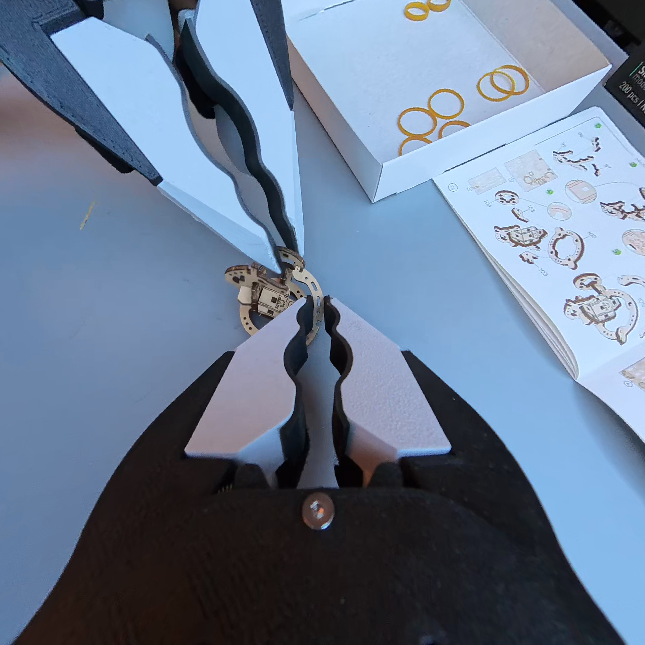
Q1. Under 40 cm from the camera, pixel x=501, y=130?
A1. Yes

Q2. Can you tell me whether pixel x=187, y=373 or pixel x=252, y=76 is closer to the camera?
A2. Pixel x=252, y=76

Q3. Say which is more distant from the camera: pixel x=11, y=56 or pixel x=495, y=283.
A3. Pixel x=495, y=283

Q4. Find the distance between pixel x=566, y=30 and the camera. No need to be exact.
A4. 18 cm

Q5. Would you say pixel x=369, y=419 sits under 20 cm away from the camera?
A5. Yes

